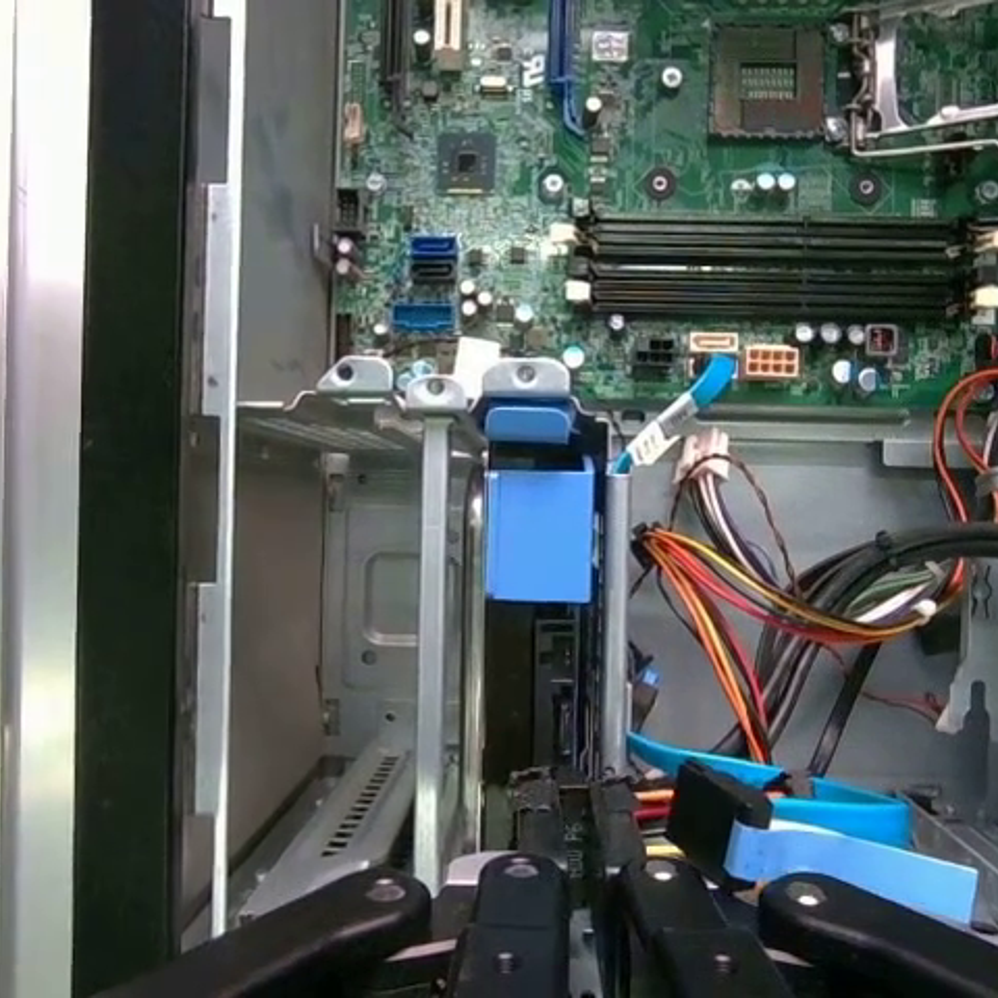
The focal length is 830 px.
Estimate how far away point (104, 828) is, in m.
0.151
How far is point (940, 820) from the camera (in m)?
0.301
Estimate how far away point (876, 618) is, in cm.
25.7
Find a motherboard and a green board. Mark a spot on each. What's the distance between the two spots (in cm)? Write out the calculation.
Motherboard: at (622, 188), depth ≈ 30.1 cm
Green board: at (951, 63), depth ≈ 29.6 cm
Difference in the image plane ≈ 12.7 cm
Depth difference = 30.1 − 29.6 = 0.5 cm
Total distance = √(difference in the image plane² + depth difference²) = √(12.7² + 0.5²) = 12.7 cm
